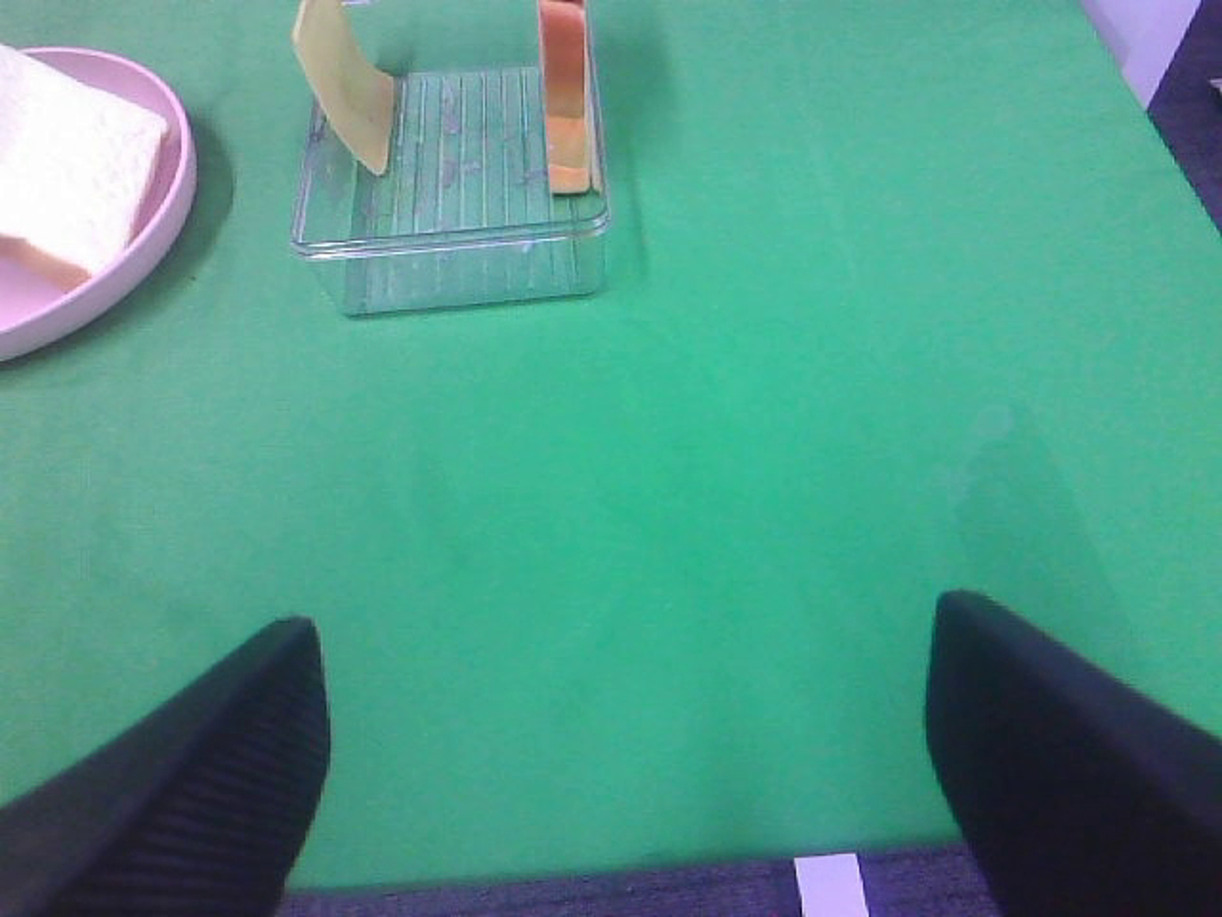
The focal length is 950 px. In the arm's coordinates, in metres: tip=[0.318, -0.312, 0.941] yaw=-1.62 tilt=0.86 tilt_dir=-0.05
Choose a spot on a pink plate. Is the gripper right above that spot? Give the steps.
Pink plate: at (41, 314)
Where the gripper would land: (596, 839)
Offset right in the image ≈ -0.231 m
Offset up in the image ≈ 0.204 m
Image right, in the arm's axes = (cos(yaw), sin(yaw)) = (cos(-1.62), sin(-1.62)) = (-0.049, -0.999)
Image up, in the arm's axes = (-sin(yaw), cos(yaw)) = (0.999, -0.049)
Move = offset right × image right + offset up × image up = -0.231 × (-0.049, -0.999) + 0.204 × (0.999, -0.049) = (0.215, 0.221) m
Target = tip + move = (0.318, -0.312) + (0.215, 0.221) = (0.533, -0.091) m
Length of the move = √(0.215² + 0.221²) = 0.308 m
Lined up (within 0.02 m)? 0.308 ≥ 0.02, so no
